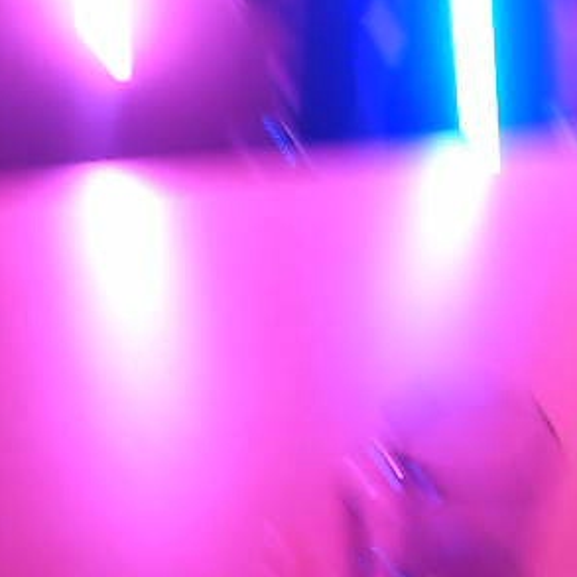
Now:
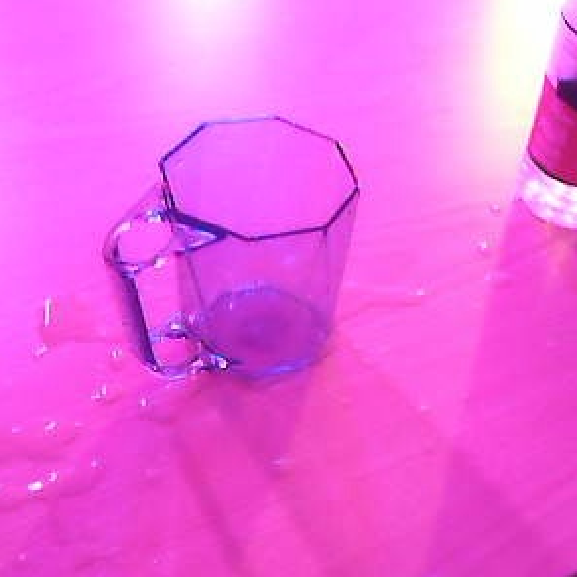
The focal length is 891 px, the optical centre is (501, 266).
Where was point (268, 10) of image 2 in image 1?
[494, 302]
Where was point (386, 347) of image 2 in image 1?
out of view
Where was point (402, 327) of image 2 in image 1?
out of view
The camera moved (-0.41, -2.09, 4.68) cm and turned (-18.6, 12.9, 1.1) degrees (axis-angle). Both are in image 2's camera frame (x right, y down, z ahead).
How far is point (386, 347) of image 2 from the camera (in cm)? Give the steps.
Match in image 1: out of view, so can't triangulate
Estimated depth ≈ 46.1 cm
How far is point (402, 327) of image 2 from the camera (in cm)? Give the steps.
Match in image 1: out of view, so can't triangulate
Estimated depth ≈ 47.3 cm
